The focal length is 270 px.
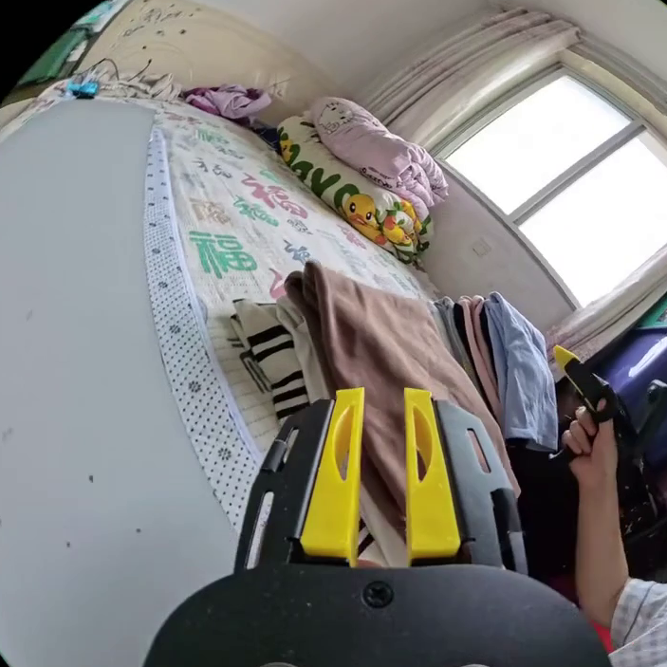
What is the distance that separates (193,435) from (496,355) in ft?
1.806

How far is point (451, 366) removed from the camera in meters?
0.351

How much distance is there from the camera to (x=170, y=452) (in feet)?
0.459

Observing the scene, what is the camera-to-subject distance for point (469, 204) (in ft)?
3.937

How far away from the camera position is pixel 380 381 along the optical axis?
0.251m

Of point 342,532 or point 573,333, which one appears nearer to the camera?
point 342,532

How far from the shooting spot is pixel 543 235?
111.1cm

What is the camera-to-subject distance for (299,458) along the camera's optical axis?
81mm

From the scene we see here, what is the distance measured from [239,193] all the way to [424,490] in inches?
24.17

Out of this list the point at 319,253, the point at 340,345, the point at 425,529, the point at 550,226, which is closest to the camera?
the point at 425,529

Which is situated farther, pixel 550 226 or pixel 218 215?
pixel 550 226

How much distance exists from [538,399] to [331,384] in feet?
1.554

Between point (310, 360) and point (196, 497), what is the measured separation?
156mm

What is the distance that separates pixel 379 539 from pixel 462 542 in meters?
0.176

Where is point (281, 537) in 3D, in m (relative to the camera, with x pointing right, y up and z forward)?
(-0.016, -0.051, 0.056)

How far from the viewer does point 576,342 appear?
0.792m

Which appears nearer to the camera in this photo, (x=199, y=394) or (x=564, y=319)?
(x=199, y=394)

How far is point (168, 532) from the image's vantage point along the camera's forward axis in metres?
0.104

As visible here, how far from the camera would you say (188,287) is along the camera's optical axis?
25.8 cm

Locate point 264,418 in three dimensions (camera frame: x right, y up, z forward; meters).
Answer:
(-0.060, -0.069, 0.214)

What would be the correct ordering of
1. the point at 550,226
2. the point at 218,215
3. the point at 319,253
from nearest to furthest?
1. the point at 218,215
2. the point at 319,253
3. the point at 550,226

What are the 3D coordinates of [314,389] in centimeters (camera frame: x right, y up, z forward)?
(-1.8, -5.1, 24.2)

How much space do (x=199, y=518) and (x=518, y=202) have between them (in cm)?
175.9
